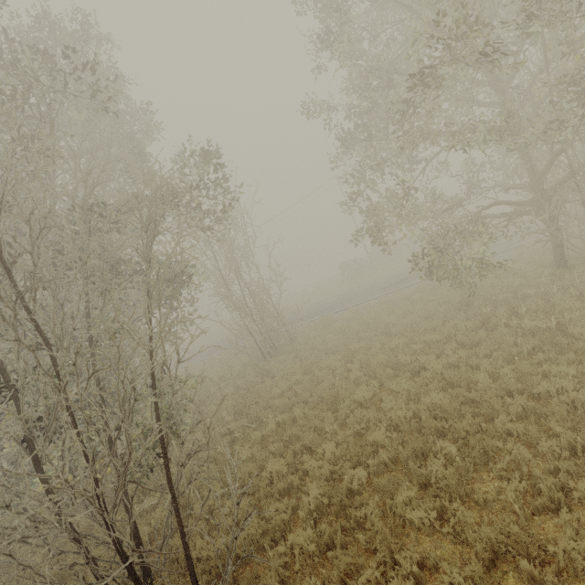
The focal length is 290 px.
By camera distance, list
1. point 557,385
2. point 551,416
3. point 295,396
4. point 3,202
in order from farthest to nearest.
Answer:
point 295,396 > point 557,385 > point 551,416 > point 3,202

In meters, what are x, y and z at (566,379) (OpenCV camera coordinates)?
(5.62, 1.79, 6.00)

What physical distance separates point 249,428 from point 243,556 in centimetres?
631

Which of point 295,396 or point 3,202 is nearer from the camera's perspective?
point 3,202

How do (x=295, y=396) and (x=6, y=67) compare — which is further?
(x=295, y=396)

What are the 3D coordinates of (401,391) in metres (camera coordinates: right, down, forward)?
(3.13, 2.84, 8.38)

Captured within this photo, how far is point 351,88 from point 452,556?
15.1 meters

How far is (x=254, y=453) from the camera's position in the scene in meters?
8.73

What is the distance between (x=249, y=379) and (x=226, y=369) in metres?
5.06

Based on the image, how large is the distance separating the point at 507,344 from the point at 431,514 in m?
5.84

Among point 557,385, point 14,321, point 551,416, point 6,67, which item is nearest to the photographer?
point 14,321

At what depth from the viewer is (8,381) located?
513 centimetres

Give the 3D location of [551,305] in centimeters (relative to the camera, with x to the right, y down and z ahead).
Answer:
(819, 42, 924)

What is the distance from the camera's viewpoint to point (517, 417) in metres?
6.22

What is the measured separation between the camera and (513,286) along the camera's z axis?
12.1m

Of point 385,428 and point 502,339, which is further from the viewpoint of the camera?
point 502,339

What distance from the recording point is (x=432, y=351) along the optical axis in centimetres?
986

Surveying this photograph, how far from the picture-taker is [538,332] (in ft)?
27.6

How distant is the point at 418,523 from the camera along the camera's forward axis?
4801mm

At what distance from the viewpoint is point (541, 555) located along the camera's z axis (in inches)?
155

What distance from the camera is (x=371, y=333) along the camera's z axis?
14.3 meters

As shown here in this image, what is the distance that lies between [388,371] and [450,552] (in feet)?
18.3

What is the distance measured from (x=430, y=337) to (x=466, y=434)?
452cm
